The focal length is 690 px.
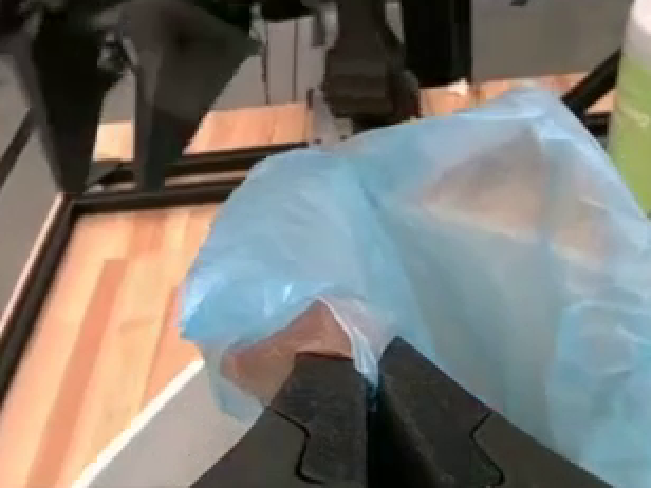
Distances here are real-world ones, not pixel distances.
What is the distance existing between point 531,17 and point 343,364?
2.703m

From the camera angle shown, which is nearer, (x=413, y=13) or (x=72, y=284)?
(x=72, y=284)

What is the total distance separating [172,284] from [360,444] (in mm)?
669

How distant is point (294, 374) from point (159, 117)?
0.213 metres

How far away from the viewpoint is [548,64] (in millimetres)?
2309

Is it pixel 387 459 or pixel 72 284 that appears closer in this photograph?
pixel 387 459

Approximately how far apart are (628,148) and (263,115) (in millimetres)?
464

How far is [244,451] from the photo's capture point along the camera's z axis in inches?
2.56

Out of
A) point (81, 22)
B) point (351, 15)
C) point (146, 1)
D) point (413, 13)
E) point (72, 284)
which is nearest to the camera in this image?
point (146, 1)

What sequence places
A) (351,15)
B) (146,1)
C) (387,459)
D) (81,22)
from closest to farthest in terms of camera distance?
(387,459), (146,1), (81,22), (351,15)

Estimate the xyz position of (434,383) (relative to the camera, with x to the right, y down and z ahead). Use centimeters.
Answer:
(1.3, 1.7, 8.2)

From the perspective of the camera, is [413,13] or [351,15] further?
[413,13]

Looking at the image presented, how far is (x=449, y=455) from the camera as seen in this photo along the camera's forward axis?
6.5 centimetres

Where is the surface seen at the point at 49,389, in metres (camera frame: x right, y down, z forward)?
(-0.262, 0.139, 0.642)

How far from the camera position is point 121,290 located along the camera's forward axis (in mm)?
721

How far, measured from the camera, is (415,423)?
0.072 metres

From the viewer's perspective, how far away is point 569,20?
249.1cm

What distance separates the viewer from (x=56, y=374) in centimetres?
65.3

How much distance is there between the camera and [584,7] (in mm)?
2537

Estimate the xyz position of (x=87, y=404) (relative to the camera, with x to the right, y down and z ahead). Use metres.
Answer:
(-0.219, 0.148, 0.624)

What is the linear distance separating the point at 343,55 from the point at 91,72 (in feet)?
1.204

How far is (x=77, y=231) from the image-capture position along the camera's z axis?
79.9cm
